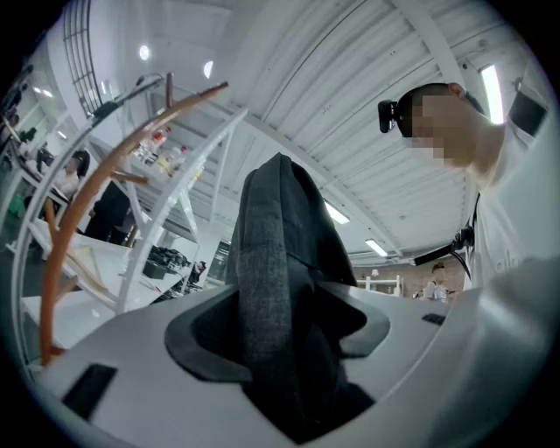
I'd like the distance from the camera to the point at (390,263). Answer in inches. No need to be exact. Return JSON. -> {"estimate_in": 121}
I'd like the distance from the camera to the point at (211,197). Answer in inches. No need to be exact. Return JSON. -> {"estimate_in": 45}
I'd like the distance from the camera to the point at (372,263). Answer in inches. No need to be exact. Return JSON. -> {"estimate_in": 130}
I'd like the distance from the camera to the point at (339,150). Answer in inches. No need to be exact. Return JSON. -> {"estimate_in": 54}
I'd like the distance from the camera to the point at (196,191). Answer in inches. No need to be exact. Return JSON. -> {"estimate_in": 44}
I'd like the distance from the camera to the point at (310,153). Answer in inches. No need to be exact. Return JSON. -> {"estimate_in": 60}
